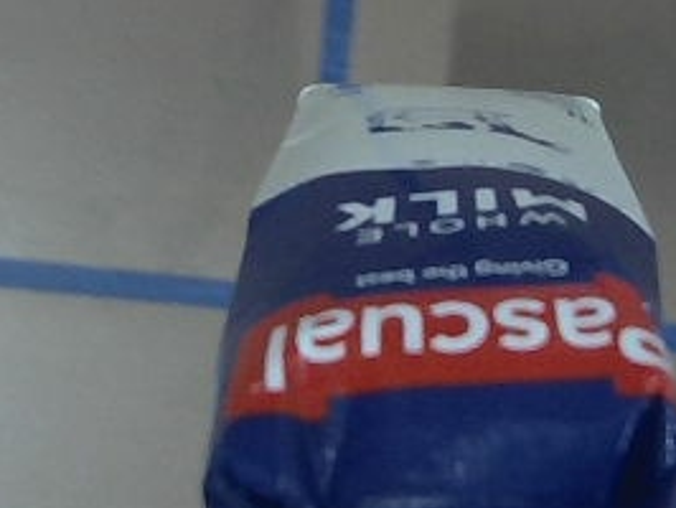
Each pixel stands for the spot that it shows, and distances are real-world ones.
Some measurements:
Tell me how far it is between the spot at pixel x=379, y=72 and the spot at pixel x=377, y=468.
Answer:
26.1 centimeters.
How far off is the spot at pixel x=100, y=420 from whoever took this picture?
Answer:
40.3 centimeters.
Could you check if the spot at pixel x=379, y=72 is closer to the camera than 20 centimeters? True or false?
Answer:
False.
Who is nearer to the camera, the spot at pixel x=24, y=407 or the spot at pixel x=377, y=468?
Answer:
The spot at pixel x=377, y=468.
Can you tell if the spot at pixel x=57, y=1 is closer to the camera than the spot at pixel x=250, y=481? True or false?
Answer:
False.
Judge whether the spot at pixel x=369, y=3 lies more than 20 centimeters away from the camera. True or false?
Answer:
True.
